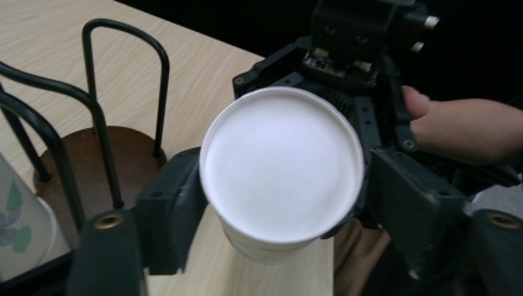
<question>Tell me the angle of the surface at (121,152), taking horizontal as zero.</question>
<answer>1 deg.</answer>
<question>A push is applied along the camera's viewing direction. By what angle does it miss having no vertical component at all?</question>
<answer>42 deg.</answer>
